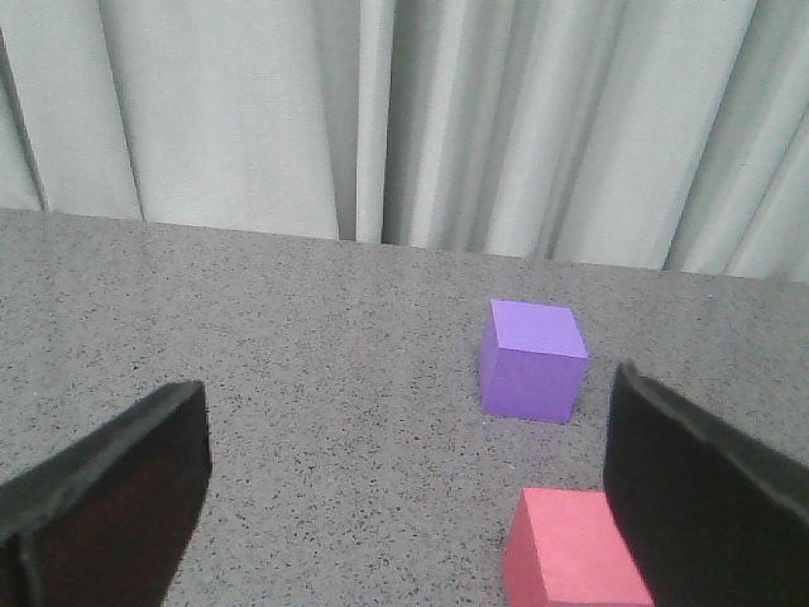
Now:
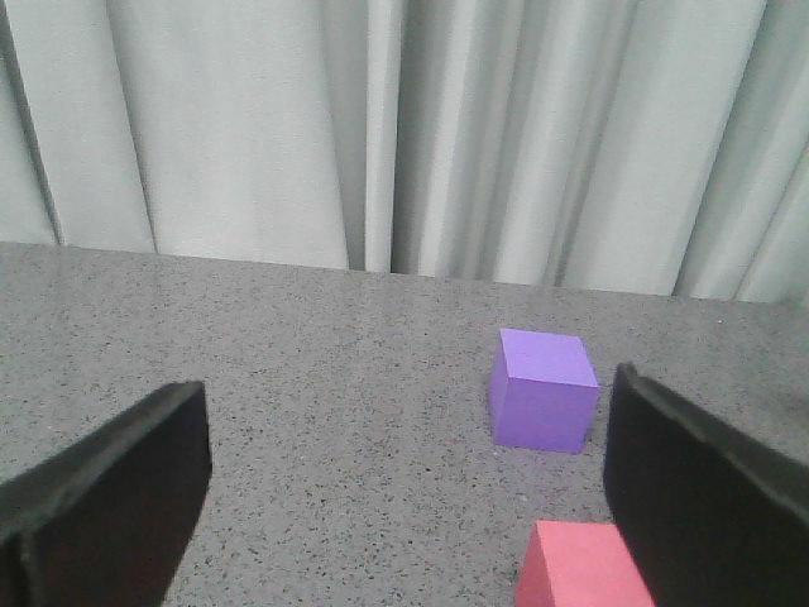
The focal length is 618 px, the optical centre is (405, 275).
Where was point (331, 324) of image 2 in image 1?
[321, 294]
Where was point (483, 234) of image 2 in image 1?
[475, 206]
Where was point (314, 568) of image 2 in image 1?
[301, 533]
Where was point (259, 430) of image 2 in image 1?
[248, 398]
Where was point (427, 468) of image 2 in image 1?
[416, 437]
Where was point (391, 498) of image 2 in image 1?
[379, 466]
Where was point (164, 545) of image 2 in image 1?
on the gripper
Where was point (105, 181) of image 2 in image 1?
[90, 145]
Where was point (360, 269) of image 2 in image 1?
[351, 240]
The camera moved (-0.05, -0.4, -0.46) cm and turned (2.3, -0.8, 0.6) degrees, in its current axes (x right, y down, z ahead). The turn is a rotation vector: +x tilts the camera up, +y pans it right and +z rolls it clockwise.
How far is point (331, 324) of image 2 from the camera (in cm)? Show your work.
Match in image 1: (321, 294)
Lens distortion: small
Corrected for the turn = (321, 294) rotated by (-2.3, 0.8, -0.6) degrees = (330, 320)
Parallax in y = 320 - 324 = -4 px, too small to triangulate
Depth ≈ 55.7 cm
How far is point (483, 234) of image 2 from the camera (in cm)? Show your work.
Match in image 1: (475, 206)
Lens distortion: small
Corrected for the turn = (475, 206) rotated by (-2.3, 0.8, -0.6) degrees = (483, 230)
Parallax in y = 230 - 234 = -4 px, too small to triangulate
Depth ≈ 69.1 cm
